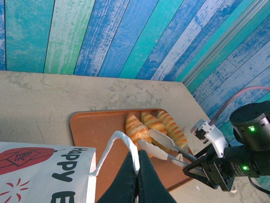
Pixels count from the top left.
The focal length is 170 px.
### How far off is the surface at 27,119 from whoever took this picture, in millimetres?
386 mm

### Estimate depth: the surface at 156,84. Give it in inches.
30.8 in

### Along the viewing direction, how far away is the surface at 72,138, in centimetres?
41.0 cm

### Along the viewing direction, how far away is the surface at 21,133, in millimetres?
359 mm

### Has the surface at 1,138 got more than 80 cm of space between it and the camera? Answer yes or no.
no

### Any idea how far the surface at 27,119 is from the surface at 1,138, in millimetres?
63 mm

